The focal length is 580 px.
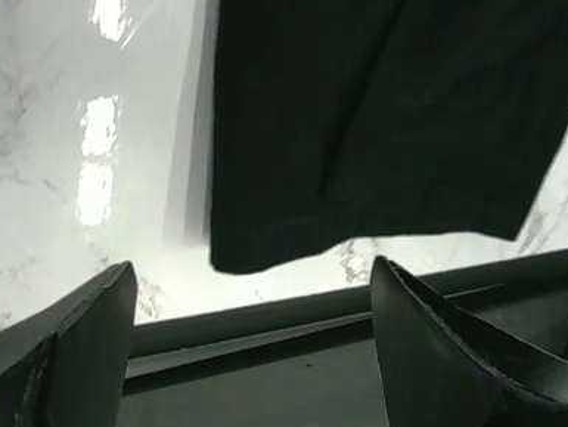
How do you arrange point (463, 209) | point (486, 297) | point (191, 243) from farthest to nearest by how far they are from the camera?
1. point (486, 297)
2. point (463, 209)
3. point (191, 243)

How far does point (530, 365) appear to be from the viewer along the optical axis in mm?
84

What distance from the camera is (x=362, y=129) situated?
237 millimetres

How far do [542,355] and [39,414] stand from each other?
0.250 feet

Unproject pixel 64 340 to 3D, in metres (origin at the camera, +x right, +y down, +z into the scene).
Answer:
(-0.036, 0.021, 0.094)

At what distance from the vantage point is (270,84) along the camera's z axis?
20.2 cm

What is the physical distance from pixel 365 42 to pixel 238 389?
0.560ft

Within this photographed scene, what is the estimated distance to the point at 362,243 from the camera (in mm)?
283

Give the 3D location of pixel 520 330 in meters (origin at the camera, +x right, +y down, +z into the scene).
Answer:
(0.167, 0.082, 0.417)

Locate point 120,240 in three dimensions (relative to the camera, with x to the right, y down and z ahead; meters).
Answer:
(-0.060, 0.010, 0.208)

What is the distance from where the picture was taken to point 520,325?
0.415 m

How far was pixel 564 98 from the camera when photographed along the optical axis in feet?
0.979

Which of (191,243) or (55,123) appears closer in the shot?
(55,123)

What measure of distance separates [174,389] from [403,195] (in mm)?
137

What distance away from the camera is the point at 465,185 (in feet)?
0.970

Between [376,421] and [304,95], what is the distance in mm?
233

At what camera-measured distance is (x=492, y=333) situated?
0.320ft

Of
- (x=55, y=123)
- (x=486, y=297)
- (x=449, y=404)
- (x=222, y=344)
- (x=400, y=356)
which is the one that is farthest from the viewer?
(x=486, y=297)

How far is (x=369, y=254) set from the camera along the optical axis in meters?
0.290

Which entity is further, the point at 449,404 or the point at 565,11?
the point at 565,11

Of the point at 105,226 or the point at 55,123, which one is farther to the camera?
the point at 105,226

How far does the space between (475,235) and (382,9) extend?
0.163 m

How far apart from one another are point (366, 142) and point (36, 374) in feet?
0.599
